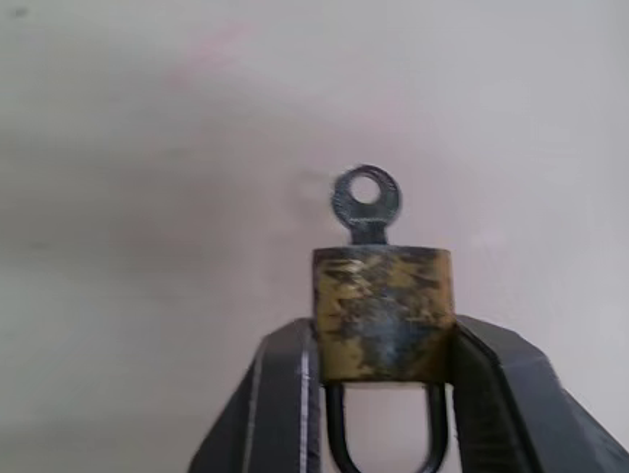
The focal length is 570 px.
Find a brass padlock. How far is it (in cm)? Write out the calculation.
Position in the image: (383, 298)
Opposite edges: (318, 335), (451, 329)
Span in the image = √((451 − 318)² + (335 − 329)²) = 133 px
Physical span ≈ 2.2 cm
Distance = focal length × physical span ÷ span in the image = 570 × 2.2 ÷ 133 = 9.4 cm
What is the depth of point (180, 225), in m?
0.114
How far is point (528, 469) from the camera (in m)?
0.063
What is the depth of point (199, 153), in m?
0.119
